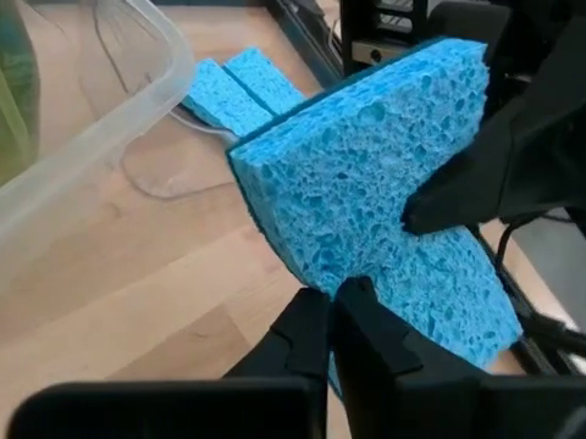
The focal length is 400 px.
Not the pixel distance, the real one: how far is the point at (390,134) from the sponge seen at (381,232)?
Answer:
Roughly 2.5 centimetres.
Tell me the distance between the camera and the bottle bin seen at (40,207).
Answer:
Roughly 12.3 centimetres.
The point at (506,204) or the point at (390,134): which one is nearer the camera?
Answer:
The point at (390,134).
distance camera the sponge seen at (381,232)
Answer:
Roughly 10.4 centimetres.
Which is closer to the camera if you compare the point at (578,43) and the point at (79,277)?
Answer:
The point at (578,43).
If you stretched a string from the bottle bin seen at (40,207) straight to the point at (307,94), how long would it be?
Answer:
Roughly 40.4 centimetres.
